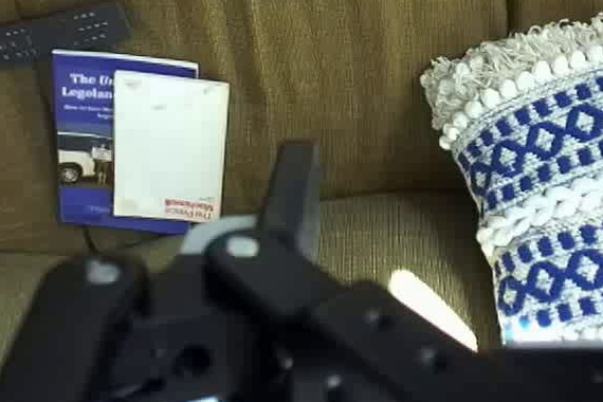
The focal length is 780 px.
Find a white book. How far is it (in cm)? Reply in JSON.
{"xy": [170, 109], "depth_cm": 87.9}
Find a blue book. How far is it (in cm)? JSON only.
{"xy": [86, 148], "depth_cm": 89.9}
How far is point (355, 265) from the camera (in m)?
0.848
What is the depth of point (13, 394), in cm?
8.6
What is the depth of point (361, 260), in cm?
85.2
